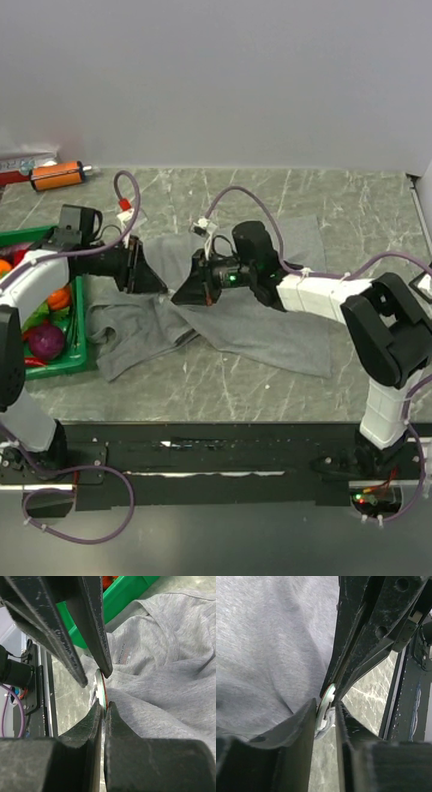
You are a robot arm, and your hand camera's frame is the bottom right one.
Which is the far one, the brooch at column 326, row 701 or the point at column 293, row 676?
The point at column 293, row 676.

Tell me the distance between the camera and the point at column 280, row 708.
~10.3 inches.

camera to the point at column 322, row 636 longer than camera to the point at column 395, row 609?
Yes.

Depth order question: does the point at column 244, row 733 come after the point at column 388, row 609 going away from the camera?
Yes.

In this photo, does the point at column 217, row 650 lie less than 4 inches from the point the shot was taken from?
No.

